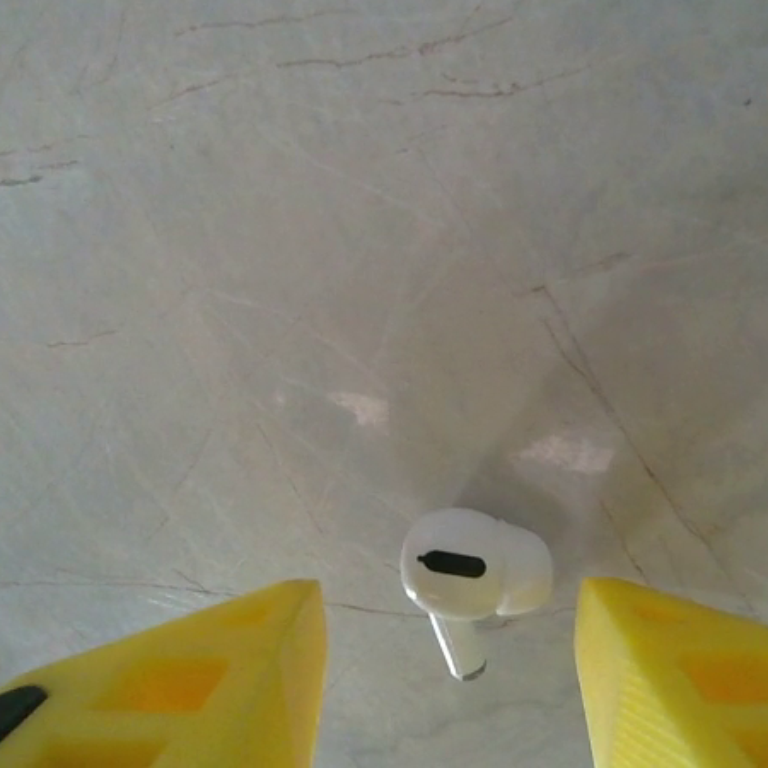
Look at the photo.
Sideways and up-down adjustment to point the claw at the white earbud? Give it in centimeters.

Right 0.4 cm and up 0.6 cm.

